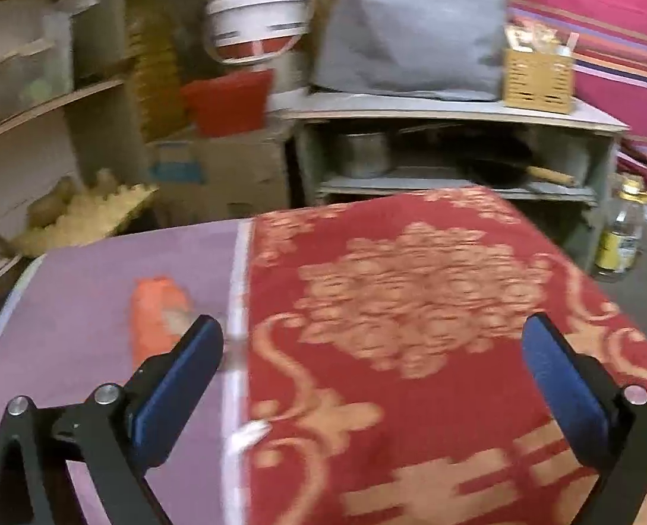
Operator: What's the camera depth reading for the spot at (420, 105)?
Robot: 70.4 cm.
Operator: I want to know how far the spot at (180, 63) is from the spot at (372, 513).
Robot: 114.3 cm.
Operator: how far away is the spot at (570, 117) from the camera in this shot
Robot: 59.8 cm.
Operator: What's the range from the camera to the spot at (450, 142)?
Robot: 94.9 cm.
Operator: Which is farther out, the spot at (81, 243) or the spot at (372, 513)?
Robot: The spot at (81, 243).
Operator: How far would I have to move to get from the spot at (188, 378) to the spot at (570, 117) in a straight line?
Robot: 81.7 cm.
